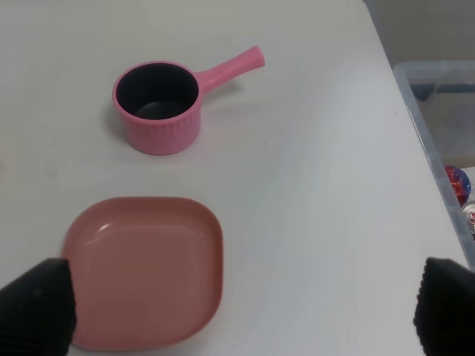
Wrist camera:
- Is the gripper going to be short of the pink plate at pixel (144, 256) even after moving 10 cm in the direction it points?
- yes
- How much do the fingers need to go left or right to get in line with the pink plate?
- left 8.6 cm
